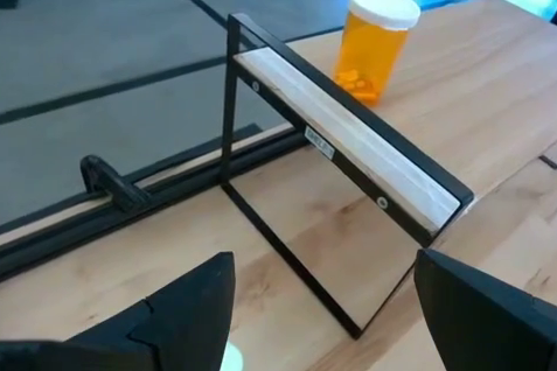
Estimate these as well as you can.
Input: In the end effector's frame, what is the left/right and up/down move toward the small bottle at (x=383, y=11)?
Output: right 0.045 m; up 0.086 m
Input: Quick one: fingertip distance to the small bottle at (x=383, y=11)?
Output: 0.183 m
